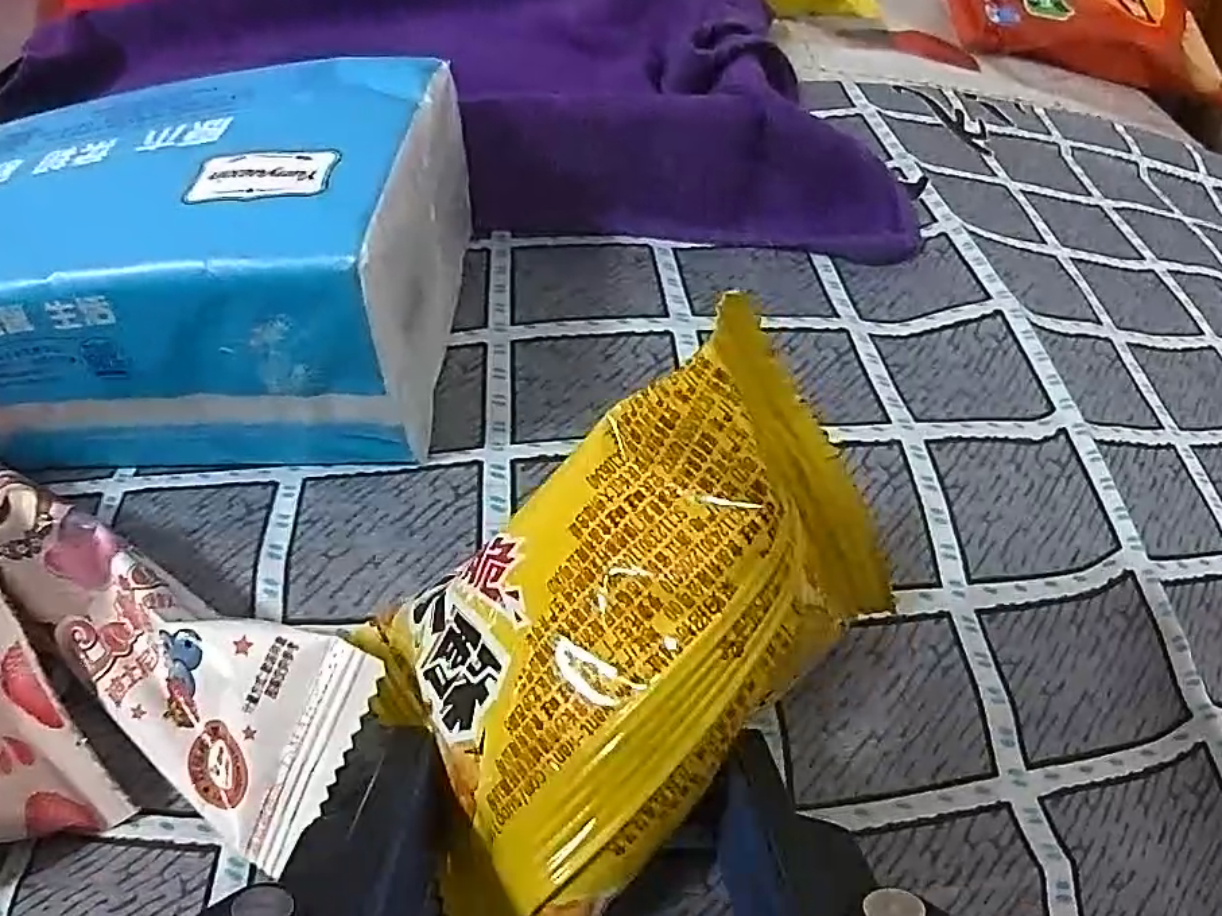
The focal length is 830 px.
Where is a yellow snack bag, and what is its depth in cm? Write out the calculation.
Position in the image: (644, 648)
Opposite edges: (506, 526), (722, 761)
Apparent size = √((722 - 506)² + (761 - 526)²) = 319 px
Actual size ≈ 3.8 cm
Depth = focal length · actual size / apparent size = 830 · 3.8 / 319 = 9.9 cm
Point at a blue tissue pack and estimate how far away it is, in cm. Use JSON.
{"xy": [159, 271], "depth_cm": 12.0}
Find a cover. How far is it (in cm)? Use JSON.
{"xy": [1102, 702], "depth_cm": 12.6}
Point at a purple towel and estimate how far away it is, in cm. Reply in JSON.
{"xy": [563, 69], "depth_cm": 27.7}
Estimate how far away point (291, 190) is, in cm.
12.7
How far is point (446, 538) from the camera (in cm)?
15.2
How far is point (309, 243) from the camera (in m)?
0.121
